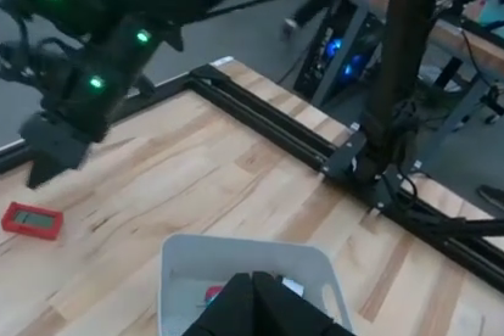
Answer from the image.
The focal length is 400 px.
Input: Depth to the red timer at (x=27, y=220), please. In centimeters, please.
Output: 47.2 centimeters
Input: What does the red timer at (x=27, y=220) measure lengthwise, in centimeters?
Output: 6.8 centimeters
